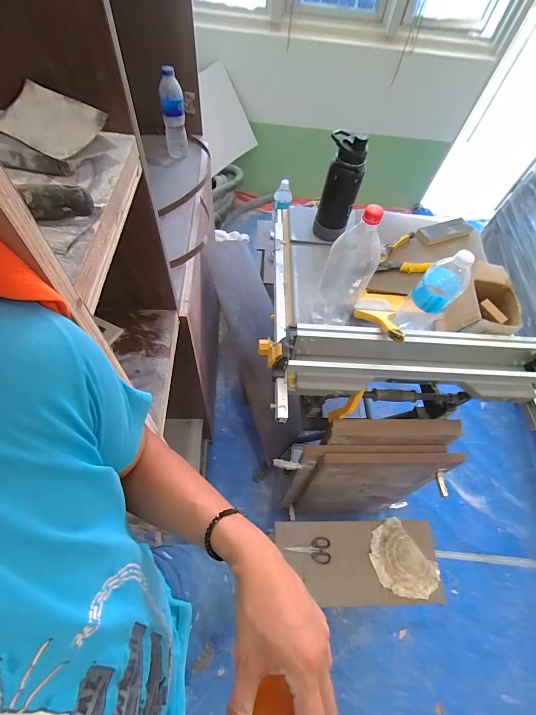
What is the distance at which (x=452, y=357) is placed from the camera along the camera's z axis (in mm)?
717

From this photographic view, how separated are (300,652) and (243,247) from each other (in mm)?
1129

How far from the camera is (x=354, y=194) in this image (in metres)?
0.781

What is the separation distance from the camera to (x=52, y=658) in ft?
0.703

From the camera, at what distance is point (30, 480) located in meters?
0.200

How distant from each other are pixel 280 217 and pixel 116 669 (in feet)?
3.190

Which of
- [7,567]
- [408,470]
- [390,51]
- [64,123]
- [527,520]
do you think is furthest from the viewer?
[390,51]

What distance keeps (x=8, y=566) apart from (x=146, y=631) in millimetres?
195

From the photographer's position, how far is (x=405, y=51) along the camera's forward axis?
4.979ft

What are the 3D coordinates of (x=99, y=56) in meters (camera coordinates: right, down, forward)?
(-0.169, -0.302, 0.314)

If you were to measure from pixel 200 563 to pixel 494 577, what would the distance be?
4.361 feet

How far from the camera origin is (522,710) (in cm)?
108.1

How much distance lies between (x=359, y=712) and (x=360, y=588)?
0.599 meters

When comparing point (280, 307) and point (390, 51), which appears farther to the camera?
point (390, 51)

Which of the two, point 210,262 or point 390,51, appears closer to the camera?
point 210,262

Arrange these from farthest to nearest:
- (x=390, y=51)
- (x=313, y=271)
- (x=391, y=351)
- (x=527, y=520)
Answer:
1. (x=390, y=51)
2. (x=527, y=520)
3. (x=313, y=271)
4. (x=391, y=351)

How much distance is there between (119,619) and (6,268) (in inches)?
11.63

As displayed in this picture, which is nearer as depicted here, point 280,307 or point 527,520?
point 280,307

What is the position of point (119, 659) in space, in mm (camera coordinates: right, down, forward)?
(-126, 255, 265)

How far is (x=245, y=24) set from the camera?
1.361m

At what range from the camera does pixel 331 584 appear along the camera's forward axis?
0.844 meters

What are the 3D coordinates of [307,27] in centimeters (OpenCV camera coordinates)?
(17.7, -149.4, 141.6)

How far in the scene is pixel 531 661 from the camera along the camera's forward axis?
45.32 inches
